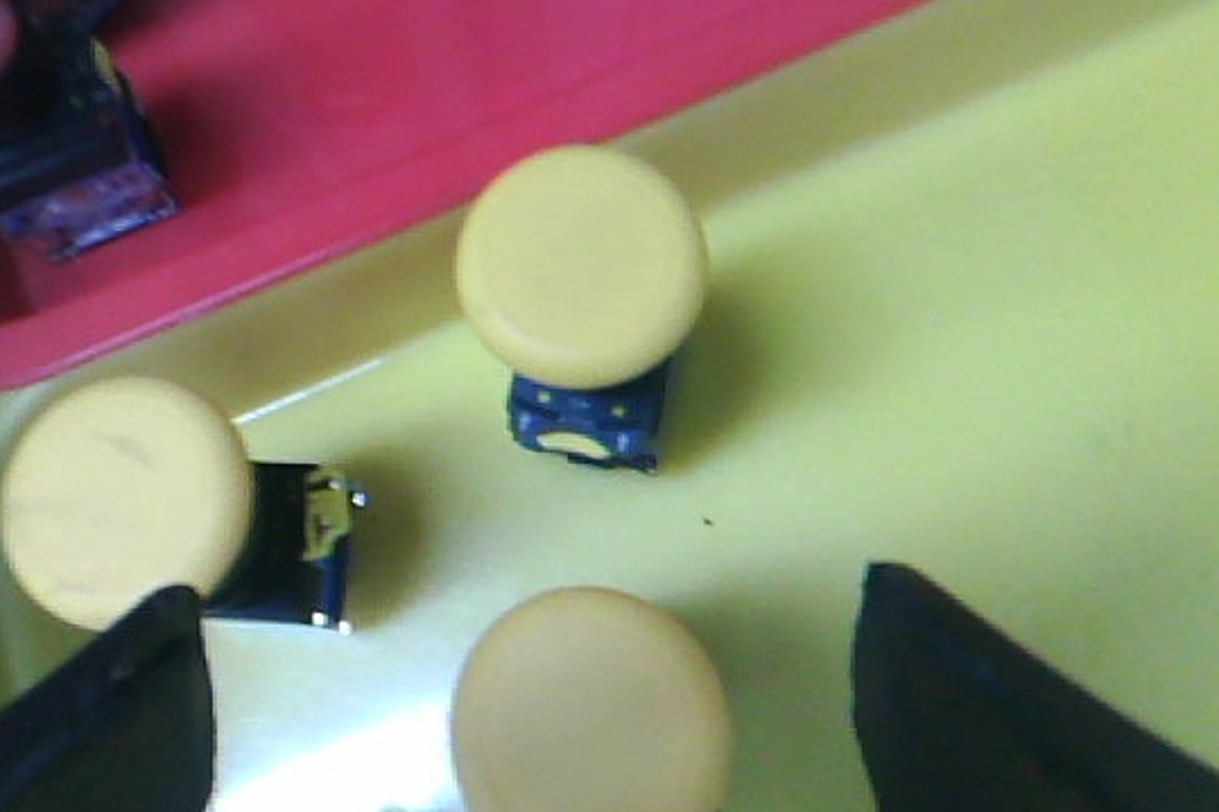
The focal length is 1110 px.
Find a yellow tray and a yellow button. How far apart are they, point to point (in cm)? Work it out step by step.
Yellow tray: at (1030, 292), depth ≈ 23.6 cm
Yellow button: at (589, 738), depth ≈ 15.0 cm
Difference across the image ≈ 11.7 cm
Depth difference = 23.6 - 15.0 = 8.6 cm
Total distance = √(difference across the image² + depth difference²) = √(11.7² + 8.6²) = 14.5 cm
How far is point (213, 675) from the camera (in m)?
0.232
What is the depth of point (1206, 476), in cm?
22.1
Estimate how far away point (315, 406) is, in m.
0.247
